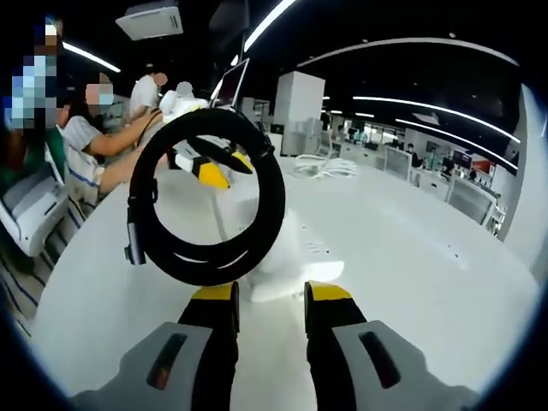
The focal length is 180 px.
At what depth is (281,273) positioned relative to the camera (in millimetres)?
137

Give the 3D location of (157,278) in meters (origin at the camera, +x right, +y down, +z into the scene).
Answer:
(-0.106, 0.068, 0.133)

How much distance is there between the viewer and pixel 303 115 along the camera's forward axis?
4268mm

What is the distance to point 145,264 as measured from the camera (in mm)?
143

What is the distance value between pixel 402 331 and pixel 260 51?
4.820 meters

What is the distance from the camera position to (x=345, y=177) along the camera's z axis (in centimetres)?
57.0

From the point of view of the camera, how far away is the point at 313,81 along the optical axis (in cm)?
400.5

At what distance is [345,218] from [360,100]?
543.2cm

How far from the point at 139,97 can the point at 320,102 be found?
4.370 metres

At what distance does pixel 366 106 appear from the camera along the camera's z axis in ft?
13.575

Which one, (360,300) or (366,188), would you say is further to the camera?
(366,188)

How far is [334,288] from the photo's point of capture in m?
0.095

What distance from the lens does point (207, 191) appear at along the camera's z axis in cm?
33.5

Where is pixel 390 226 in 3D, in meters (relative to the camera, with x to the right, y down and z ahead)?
(0.226, 0.042, 0.294)

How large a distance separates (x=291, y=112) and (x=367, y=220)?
180.40 inches

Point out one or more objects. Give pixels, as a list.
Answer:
- charger (278, 257)

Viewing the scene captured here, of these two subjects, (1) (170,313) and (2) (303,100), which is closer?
(1) (170,313)
